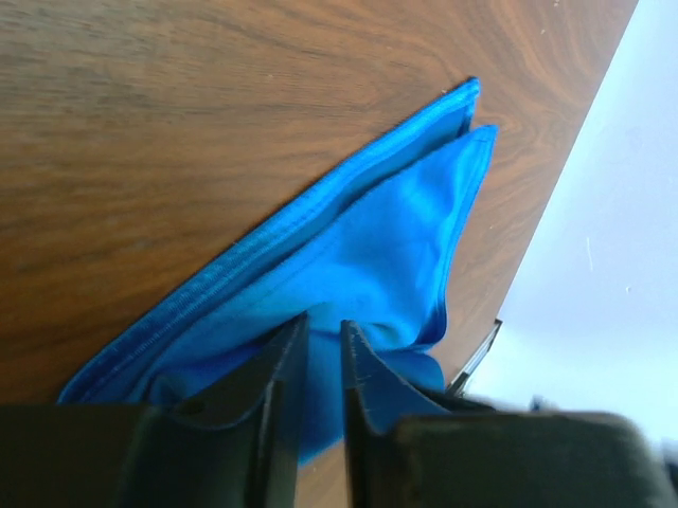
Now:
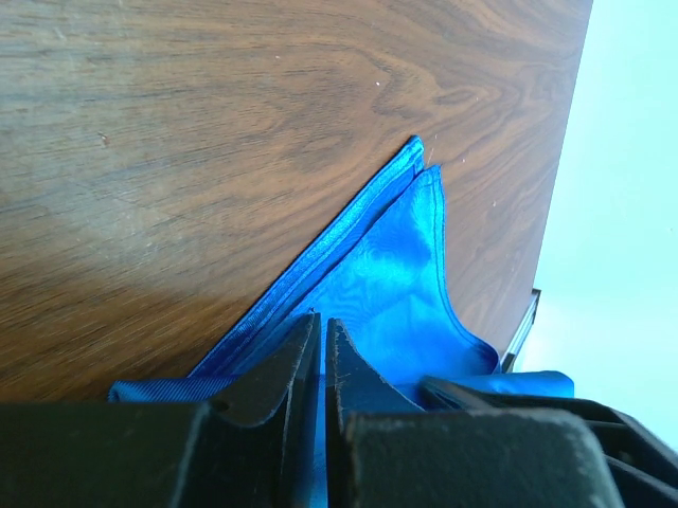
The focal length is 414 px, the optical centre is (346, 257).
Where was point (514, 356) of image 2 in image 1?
[467, 375]
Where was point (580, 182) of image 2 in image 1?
[559, 229]
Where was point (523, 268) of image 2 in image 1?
[495, 295]
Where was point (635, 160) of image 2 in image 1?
[612, 220]
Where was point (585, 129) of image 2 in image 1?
[575, 182]
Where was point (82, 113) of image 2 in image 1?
[266, 52]
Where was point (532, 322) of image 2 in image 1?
[488, 349]
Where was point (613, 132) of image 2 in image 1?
[599, 191]
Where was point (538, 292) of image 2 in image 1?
[499, 323]
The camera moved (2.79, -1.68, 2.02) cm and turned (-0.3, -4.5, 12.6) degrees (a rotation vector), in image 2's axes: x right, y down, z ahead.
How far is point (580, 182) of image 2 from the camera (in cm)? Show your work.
Same point in image 1: (559, 229)
Lens distortion: small
Corrected for the turn = (559, 229) rotated by (0.3, 4.5, -12.6) degrees = (590, 174)
Parallax in x = 590 - 580 = 10 px
Pixels from centre = 590 - 346 = 244 px
Depth = (focal length * move right - pixels from centre * move ahead) / parallax = (414 * 2.79 - 244 * 2.02) / 10 = (1155.06 - 492.88) / 10 = 662.18 / 10 = 66.2 cm
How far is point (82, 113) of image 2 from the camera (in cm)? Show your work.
Same point in image 1: (266, 52)
Lens distortion: small
Corrected for the turn = (266, 52) rotated by (0.3, 4.5, -12.6) degrees = (257, 71)
Parallax in x = 257 - 82 = 175 px
Pixels from centre = 257 - 346 = -89 px
Depth = (focal length * move right - pixels from centre * move ahead) / parallax = (414 * 2.79 - (-89) * 2.02) / 175 = (1155.06 - (-179.78)) / 175 = 1334.84 / 175 = 7.6 cm
